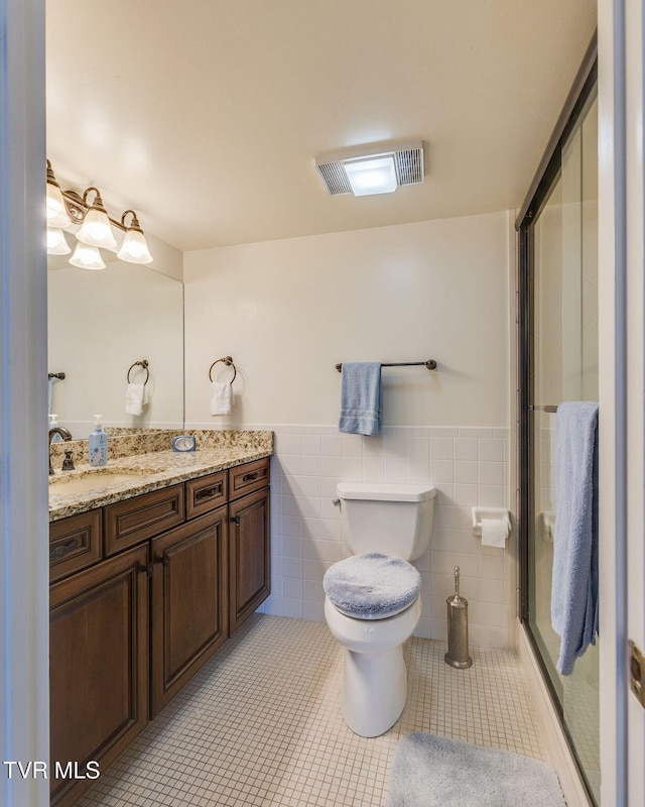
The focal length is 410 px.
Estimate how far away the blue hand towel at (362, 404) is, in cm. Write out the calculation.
Edges: (360, 362), (360, 435)
Actual size ≈ 36.4 cm
Apparent size = 435 − 362 = 73 px
Distance = focal length × actual size / apparent size = 410 × 36.4 / 73 = 204.4 cm
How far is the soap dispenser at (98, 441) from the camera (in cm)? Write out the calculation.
Edges: (98, 414), (97, 467)
Actual size ≈ 23.1 cm
Apparent size = √((98 − 97)² + (467 − 414)²) = 53 px
Distance = focal length × actual size / apparent size = 410 × 23.1 / 53 = 178.7 cm
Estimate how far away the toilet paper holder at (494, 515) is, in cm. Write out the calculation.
Edges: (471, 521), (510, 521)
Actual size ≈ 18.6 cm
Apparent size = 510 − 471 = 39 px
Distance = focal length × actual size / apparent size = 410 × 18.6 / 39 = 195.5 cm
